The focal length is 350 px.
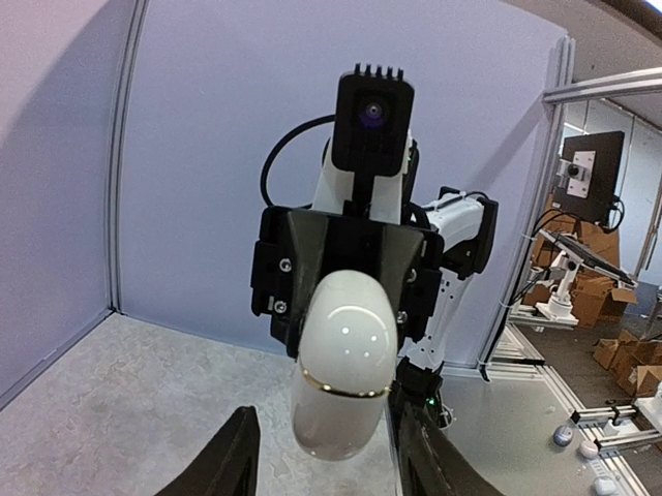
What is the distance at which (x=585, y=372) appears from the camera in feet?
7.409

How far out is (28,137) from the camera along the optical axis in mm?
455

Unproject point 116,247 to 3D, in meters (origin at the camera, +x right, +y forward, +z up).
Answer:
(-0.559, 0.818, -0.011)

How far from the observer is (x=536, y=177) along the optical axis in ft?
2.400

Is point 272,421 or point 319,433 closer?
point 319,433

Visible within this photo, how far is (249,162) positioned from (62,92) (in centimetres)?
44.0

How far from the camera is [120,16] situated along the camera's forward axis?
0.600 meters

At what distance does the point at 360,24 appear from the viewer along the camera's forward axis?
0.662 meters

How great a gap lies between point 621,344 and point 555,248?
2548 millimetres

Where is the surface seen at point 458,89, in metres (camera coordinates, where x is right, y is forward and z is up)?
(0.289, 0.692, 0.340)

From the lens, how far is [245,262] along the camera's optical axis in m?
0.816

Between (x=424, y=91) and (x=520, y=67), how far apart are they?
25.4cm

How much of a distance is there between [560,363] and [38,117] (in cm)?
336.8

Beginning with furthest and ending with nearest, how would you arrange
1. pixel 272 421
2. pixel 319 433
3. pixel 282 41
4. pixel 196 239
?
pixel 196 239, pixel 282 41, pixel 272 421, pixel 319 433

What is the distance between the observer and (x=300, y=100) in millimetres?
714

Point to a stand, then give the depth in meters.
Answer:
(592, 171), 0.642 meters

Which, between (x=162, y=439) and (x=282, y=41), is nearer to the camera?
(x=162, y=439)

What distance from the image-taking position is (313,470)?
1.625 feet
